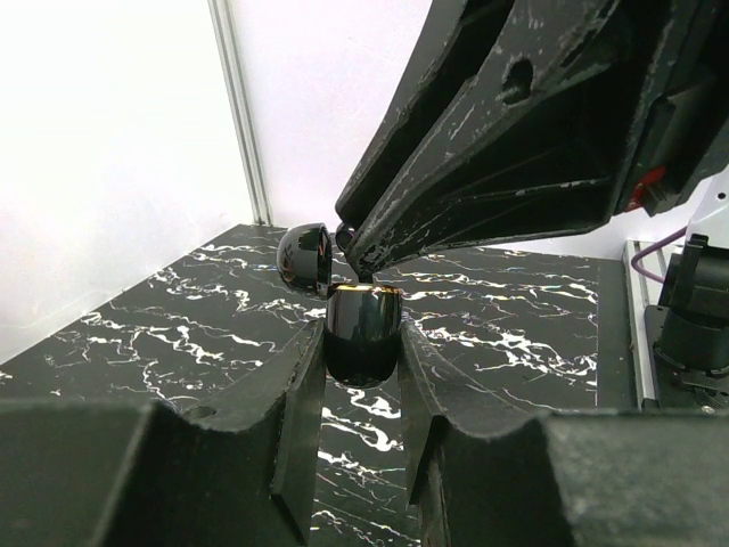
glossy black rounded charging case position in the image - (362, 328)
